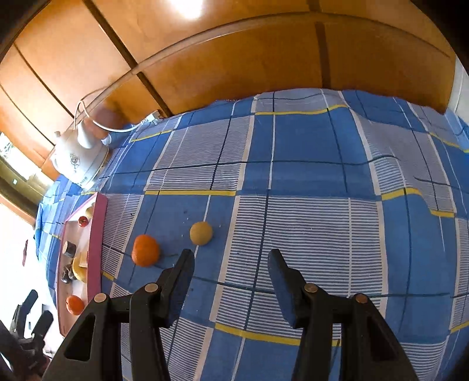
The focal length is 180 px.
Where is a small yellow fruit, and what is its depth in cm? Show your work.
Pixel: (201, 233)
Opposite edges: (201, 221), (201, 245)
Size in the image = 245 - 221 = 24 px
True size ≈ 2.7 cm
Distance = focal length × true size / size in the image = 180 × 2.7 / 24 = 20.3 cm
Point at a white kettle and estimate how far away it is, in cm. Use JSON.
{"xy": [80, 155], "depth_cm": 33.2}
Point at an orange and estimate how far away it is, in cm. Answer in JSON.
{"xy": [145, 251], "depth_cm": 19.3}
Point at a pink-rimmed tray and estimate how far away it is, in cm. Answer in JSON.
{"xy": [91, 241], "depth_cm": 23.9}
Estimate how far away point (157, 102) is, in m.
0.38
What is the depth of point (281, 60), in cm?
24.5
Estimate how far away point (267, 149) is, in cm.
23.6
